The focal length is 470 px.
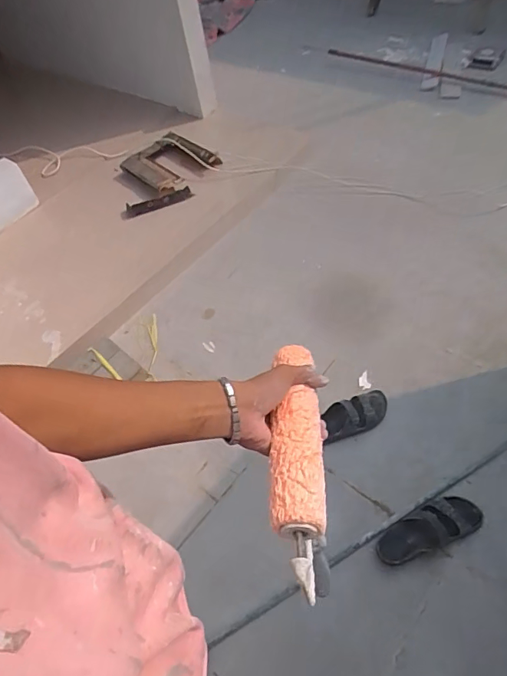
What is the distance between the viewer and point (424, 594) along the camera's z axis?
1.186 metres

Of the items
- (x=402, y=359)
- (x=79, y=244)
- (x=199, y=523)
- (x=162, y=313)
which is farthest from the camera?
(x=79, y=244)

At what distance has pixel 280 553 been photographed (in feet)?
4.230

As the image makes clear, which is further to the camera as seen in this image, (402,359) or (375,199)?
(375,199)

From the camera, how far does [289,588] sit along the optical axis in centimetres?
123.2

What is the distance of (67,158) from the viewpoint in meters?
2.260

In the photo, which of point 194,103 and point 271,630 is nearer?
point 271,630

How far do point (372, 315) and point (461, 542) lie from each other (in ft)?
2.724

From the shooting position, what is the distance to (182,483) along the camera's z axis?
143.5 centimetres

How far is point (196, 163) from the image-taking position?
7.200 feet

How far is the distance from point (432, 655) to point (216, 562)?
573 mm

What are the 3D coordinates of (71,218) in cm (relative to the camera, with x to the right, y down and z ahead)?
(-82.6, -54.6, 209.3)

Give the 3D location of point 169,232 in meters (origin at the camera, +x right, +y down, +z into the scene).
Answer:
(-0.377, -0.476, 2.090)

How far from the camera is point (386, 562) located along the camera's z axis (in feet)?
4.037

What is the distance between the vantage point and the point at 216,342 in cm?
173.2

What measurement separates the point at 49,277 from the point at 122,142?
83.2 cm

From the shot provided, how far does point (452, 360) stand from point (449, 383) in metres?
0.098

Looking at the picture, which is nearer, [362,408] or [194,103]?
[362,408]

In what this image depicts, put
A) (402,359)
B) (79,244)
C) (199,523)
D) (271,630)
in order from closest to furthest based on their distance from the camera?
(271,630) < (199,523) < (402,359) < (79,244)

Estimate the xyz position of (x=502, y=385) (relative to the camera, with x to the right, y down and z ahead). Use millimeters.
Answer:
(803, 155, 1532)

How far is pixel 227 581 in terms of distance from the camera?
4.145 ft

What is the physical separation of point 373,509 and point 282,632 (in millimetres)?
398

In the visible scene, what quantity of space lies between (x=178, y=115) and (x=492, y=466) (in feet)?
7.379
